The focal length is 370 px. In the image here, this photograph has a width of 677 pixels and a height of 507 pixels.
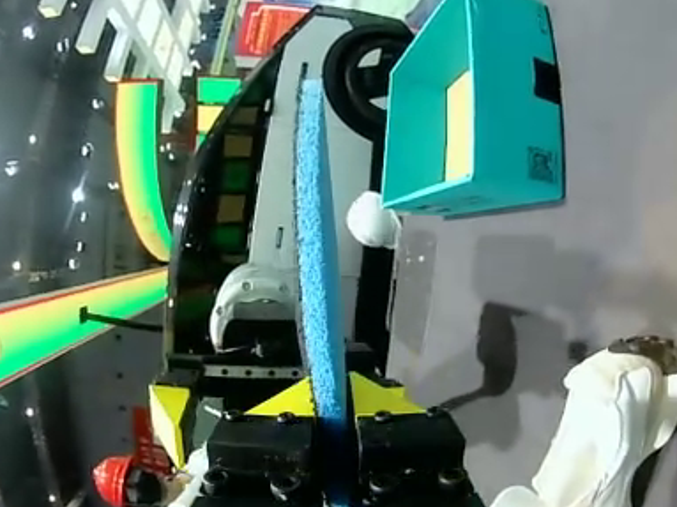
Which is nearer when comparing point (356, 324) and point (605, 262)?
point (605, 262)

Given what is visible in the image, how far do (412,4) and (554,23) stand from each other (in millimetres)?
3568

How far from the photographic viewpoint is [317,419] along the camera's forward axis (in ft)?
0.304

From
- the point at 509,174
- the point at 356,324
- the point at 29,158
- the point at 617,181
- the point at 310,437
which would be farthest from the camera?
the point at 29,158

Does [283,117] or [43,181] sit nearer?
[283,117]

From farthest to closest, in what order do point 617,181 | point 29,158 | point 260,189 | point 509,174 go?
point 29,158 → point 260,189 → point 509,174 → point 617,181

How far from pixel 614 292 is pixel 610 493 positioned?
8.06 inches

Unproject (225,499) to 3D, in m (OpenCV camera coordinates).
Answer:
(-0.026, 0.056, 0.070)

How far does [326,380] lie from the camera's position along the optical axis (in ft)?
0.309

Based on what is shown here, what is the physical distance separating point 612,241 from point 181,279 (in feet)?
9.177

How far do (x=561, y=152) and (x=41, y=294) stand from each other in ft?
23.536

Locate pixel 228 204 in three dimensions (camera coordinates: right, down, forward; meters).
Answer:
(-0.815, -0.367, 2.696)

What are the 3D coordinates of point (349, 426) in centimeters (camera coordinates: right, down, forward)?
(0.3, 4.6, 9.3)

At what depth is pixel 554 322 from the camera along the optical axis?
0.402m

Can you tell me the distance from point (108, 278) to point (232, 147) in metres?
5.629

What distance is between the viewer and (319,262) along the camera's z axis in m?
0.097

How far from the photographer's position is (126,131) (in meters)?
6.072

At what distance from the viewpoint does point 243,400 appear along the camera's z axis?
239 millimetres

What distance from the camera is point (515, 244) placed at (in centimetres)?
50.4

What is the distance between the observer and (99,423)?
6.051 meters

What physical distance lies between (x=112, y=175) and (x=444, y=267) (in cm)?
743.5

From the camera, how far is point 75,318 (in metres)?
5.636

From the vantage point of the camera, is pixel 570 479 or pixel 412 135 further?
pixel 412 135
